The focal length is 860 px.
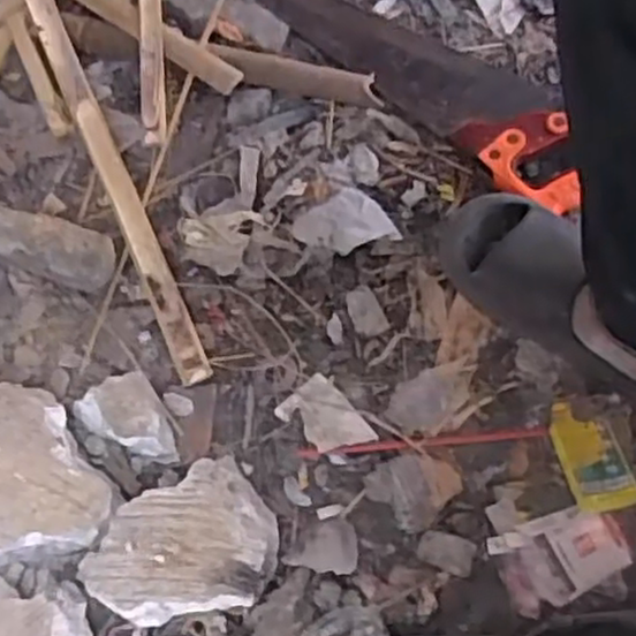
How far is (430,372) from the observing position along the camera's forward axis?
2.615ft

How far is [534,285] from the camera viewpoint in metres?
0.765

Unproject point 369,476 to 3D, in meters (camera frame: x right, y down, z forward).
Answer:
(0.047, 0.145, 0.780)

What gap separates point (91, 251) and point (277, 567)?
36.1cm

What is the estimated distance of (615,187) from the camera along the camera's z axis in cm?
62.9

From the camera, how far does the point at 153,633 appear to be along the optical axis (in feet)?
2.497

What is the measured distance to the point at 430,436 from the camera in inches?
30.92

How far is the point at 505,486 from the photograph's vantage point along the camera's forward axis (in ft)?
2.500

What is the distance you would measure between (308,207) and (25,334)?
1.046 feet

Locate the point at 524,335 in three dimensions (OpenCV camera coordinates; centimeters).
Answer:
(19.9, 1.7, 82.1)

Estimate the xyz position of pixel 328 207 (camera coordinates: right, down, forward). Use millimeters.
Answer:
(11, -108, 845)

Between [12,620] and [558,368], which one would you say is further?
[558,368]

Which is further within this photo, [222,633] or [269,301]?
[269,301]

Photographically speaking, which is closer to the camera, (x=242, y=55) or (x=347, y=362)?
(x=347, y=362)

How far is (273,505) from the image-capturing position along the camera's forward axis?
798 mm

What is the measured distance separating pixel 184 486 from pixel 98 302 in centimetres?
24.9

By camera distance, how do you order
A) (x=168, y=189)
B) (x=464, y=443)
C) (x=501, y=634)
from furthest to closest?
(x=168, y=189) > (x=464, y=443) > (x=501, y=634)

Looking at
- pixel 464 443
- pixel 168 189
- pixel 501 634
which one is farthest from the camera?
pixel 168 189

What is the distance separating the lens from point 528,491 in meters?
0.758

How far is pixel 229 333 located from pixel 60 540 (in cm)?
25.1

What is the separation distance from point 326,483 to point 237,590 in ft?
0.440

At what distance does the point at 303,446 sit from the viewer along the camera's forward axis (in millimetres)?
797

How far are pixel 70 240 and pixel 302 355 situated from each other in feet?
0.852
